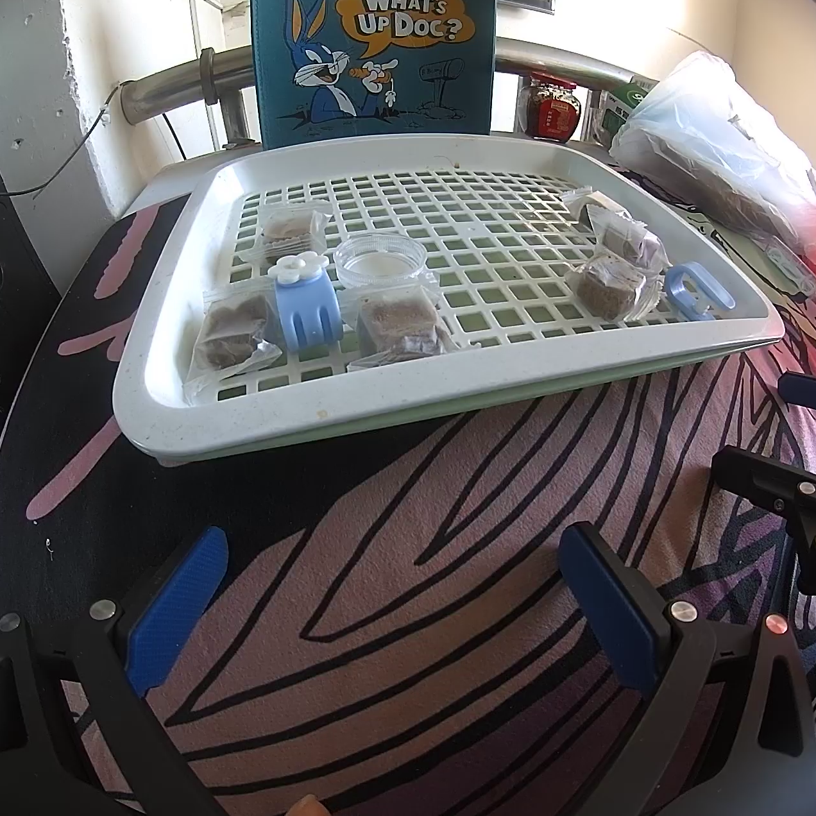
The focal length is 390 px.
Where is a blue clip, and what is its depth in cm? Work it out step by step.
Position in the image: (304, 293)
Edge pixels: (277, 307), (335, 294)
Span in the image = √((335 − 277)² + (307 − 294)²) = 59 px
Real span ≈ 2.0 cm
Distance from the camera = focal length × real span / span in the image = 390 × 2.0 / 59 = 13.2 cm
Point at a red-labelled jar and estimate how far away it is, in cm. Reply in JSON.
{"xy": [546, 104], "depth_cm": 36.9}
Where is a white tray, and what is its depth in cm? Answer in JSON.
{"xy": [478, 200], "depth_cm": 22.8}
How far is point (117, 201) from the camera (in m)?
0.305
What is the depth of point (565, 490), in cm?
12.2
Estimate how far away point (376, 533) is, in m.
0.115
